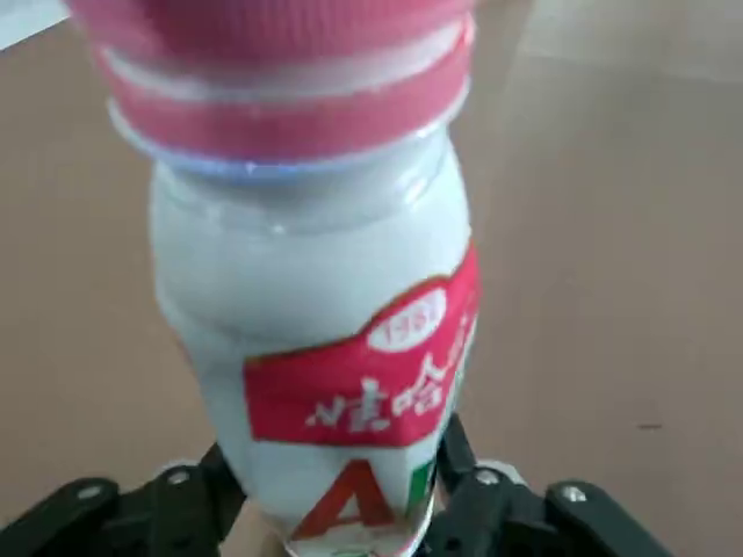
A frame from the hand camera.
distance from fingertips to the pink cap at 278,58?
Approx. 133mm.
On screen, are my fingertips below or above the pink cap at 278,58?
Below.
